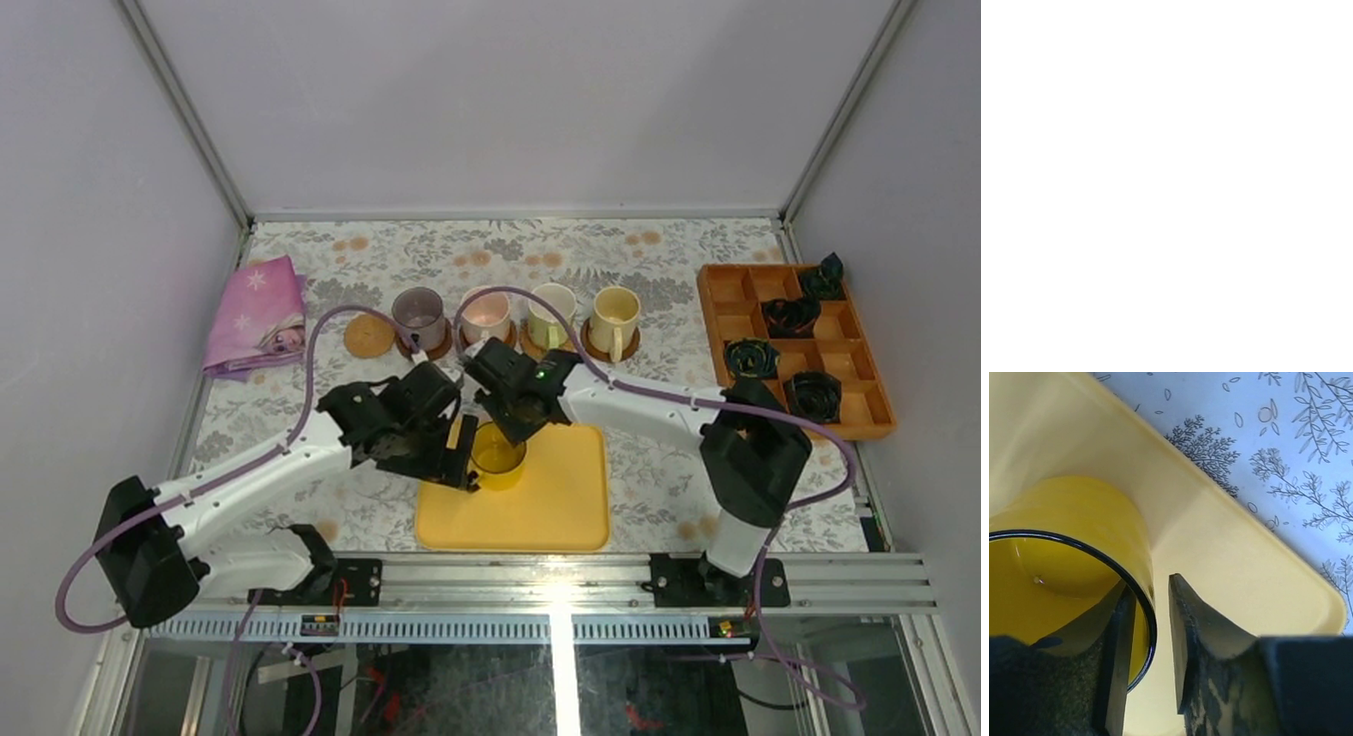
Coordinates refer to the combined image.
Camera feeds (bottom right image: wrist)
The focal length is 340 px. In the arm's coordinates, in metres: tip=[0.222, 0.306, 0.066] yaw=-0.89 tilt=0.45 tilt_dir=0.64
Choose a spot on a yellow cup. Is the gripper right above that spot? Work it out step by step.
Yellow cup: pixel (1061, 514)
Where the gripper would land: (1152, 581)
Error right in the image ≈ -0.034 m
Error up in the image ≈ 0.036 m
Image right, in the arm's axes = (cos(yaw), sin(yaw)) = (cos(-0.89), sin(-0.89)) = (0.629, -0.777)
Image up, in the arm's axes = (-sin(yaw), cos(yaw)) = (0.777, 0.629)
Move = error right × image right + error up × image up = -0.034 × (0.629, -0.777) + 0.036 × (0.777, 0.629) = (0.007, 0.049) m
New position = tip + move = (0.222, 0.306) + (0.007, 0.049) = (0.229, 0.355) m
Length of the move = √(0.007² + 0.049²) = 0.049 m
Lined up (within 0.02 m)? 0.049 ≥ 0.02, so no
